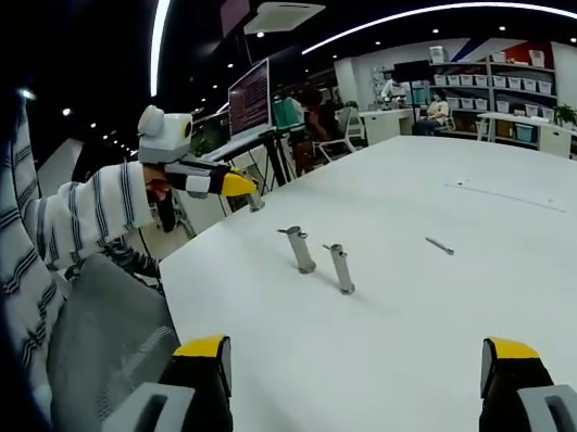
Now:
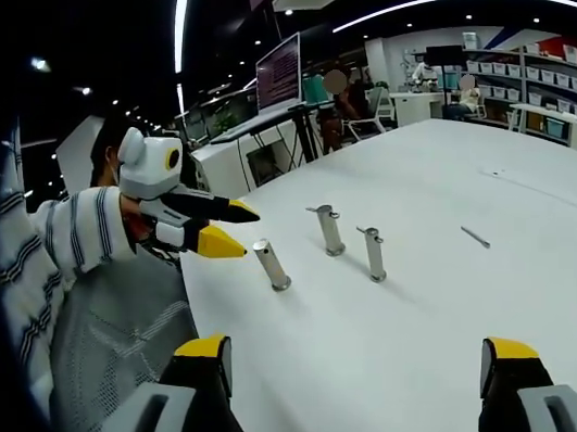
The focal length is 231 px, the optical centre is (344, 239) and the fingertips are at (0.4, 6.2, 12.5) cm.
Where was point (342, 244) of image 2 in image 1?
[313, 262]
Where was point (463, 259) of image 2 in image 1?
[429, 268]
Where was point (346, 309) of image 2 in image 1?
[318, 322]
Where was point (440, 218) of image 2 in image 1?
[405, 231]
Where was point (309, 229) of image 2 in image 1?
[281, 250]
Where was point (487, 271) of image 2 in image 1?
[454, 277]
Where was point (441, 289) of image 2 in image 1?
[408, 296]
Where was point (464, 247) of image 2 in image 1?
[430, 256]
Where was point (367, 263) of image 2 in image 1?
[336, 277]
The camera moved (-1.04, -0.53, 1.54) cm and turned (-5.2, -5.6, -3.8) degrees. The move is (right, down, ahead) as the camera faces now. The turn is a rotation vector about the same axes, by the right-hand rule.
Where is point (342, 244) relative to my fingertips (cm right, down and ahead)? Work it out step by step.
Match in image 1: (313, 262)
Lens distortion: small
Corrected for the turn = (313, 262) rotated by (5.2, 5.6, 3.8) degrees = (335, 240)
Shift in x = 335 - 342 = -7 px, too small to triangulate
Estimated depth ≈ 30.5 cm
Right of the camera = (x - centre x) * depth / focal length = (342 - 344) * 30.5 / 231 = -0.3 cm
Down from the camera = (y - centre y) * depth / focal length = (244 - 239) * 30.5 / 231 = 0.7 cm
From the fingertips = (right, down, depth) - fingertips = (-0.3, 0.7, 30.5) - (0.4, 6.2, 12.5) = (-0.7, -5.5, 18.0) cm
Would closing now pinch that exact spot? no
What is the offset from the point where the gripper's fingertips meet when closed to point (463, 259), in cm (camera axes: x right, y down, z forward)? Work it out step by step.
Match in image 1: (429, 268)
Lens distortion: too large to triangulate
Estimated depth ≈ 24.8 cm
Right of the camera ≈ 14.1 cm
Down from the camera ≈ 2.4 cm
From the fingertips = (right, down, depth) - fingertips = (14.1, 2.4, 24.8) - (0.4, 6.2, 12.5) = (13.7, -3.8, 12.3) cm
Would closing now pinch that exact spot? no
